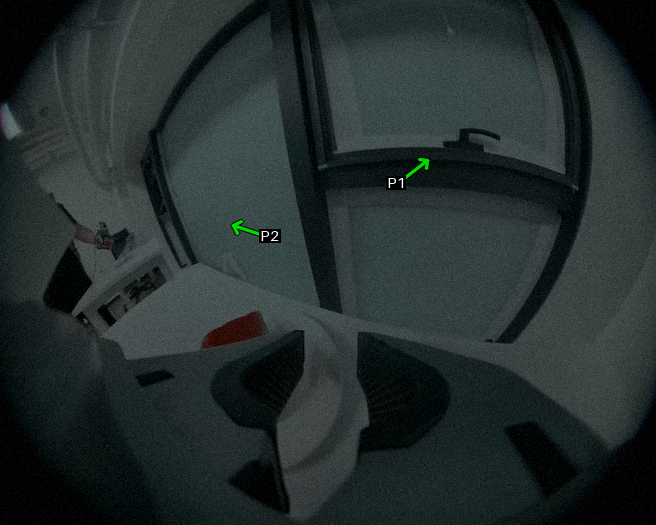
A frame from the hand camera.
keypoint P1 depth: 314 mm
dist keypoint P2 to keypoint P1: 990 mm
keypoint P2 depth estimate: 841 mm
